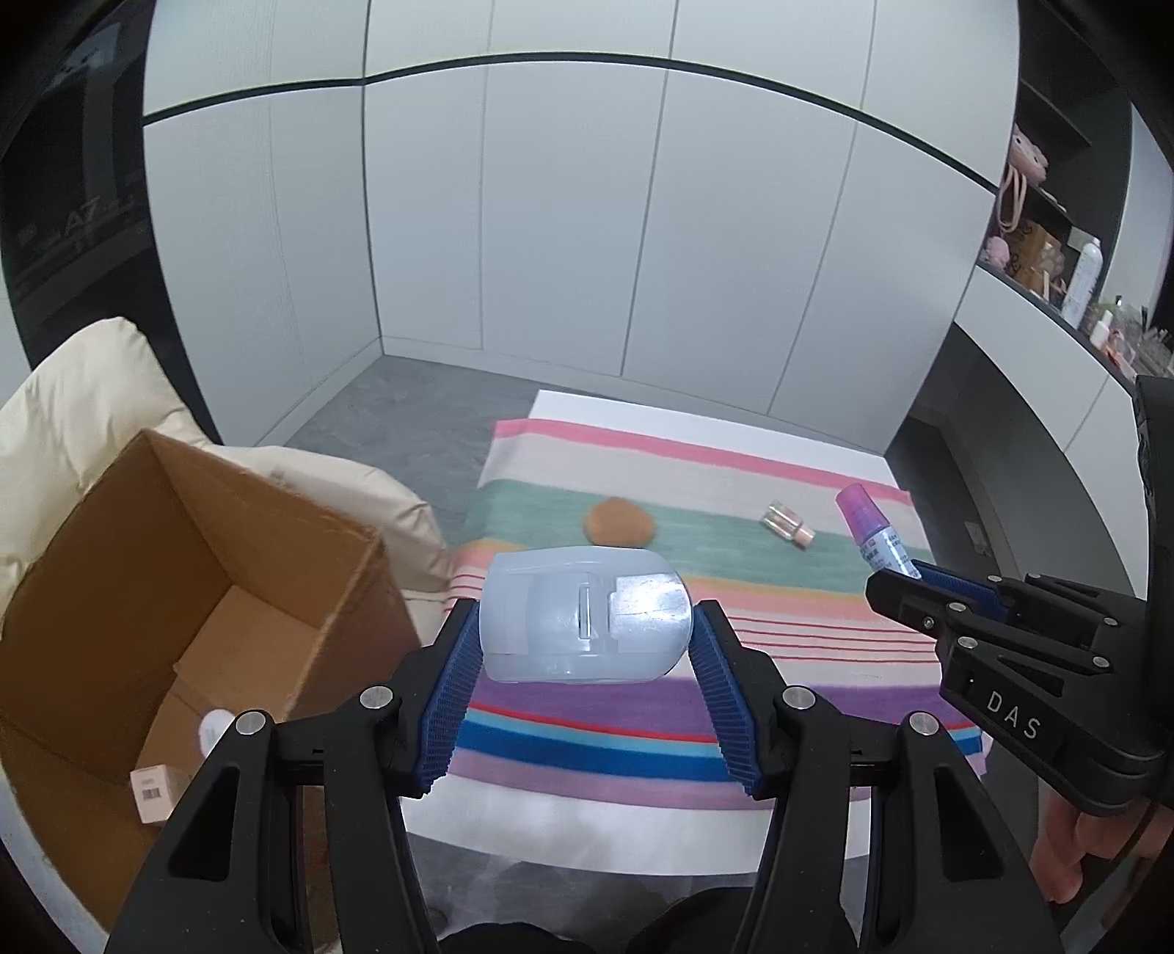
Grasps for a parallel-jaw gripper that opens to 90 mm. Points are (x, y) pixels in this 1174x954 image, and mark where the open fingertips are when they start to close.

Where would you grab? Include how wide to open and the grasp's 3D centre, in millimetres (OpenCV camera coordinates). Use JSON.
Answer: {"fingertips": [[756, 514], [814, 542]], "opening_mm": 74, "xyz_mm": [225, 37, 464]}

